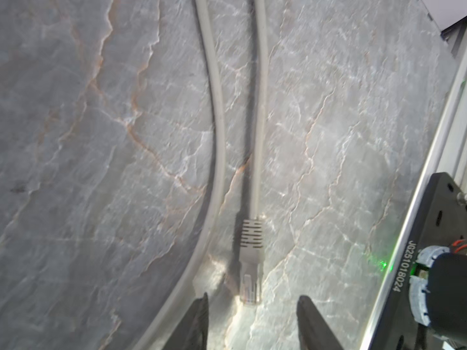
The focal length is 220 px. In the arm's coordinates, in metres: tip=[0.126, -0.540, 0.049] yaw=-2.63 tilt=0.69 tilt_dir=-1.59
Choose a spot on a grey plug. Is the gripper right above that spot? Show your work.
Grey plug: pixel (250, 262)
Where the gripper would land: (224, 291)
Gap right in the picture ≈ 0.013 m
Gap up in the picture ≈ 0.015 m
Picture right, in the arm's axes = (cos(yaw), sin(yaw)) = (cos(-2.63), sin(-2.63)) = (-0.872, -0.490)
Picture up, in the arm's axes = (-sin(yaw), cos(yaw)) = (0.490, -0.872)
Move = gap right × picture right + gap up × picture up = 0.013 × (-0.872, -0.490) + 0.015 × (0.490, -0.872) = (-0.004, -0.019) m
Goal = tip + move = (0.126, -0.540) + (-0.004, -0.019) = (0.122, -0.559) m
Length of the move = √((-0.004)² + (-0.019)²) = 0.019 m
Lined up (within 0.02 m)? 0.019 < 0.02, so yes
